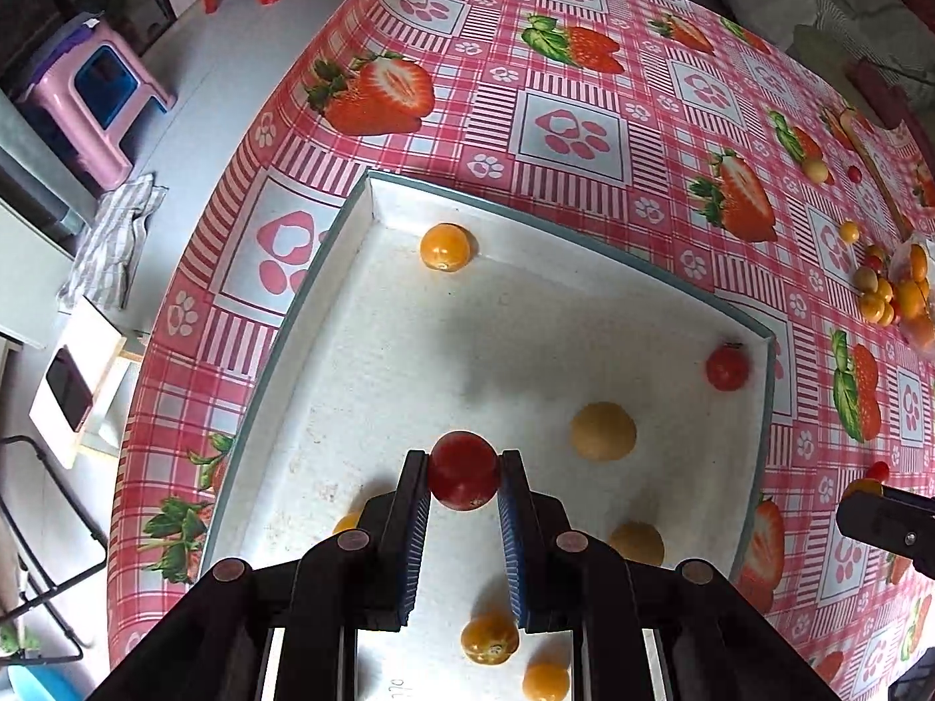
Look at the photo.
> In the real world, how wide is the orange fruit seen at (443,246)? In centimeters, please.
2.2 centimeters
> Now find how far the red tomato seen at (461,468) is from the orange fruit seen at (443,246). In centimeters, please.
9.9 centimeters
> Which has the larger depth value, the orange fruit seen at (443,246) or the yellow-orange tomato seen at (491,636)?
the orange fruit
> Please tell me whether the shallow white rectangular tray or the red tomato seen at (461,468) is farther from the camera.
the shallow white rectangular tray
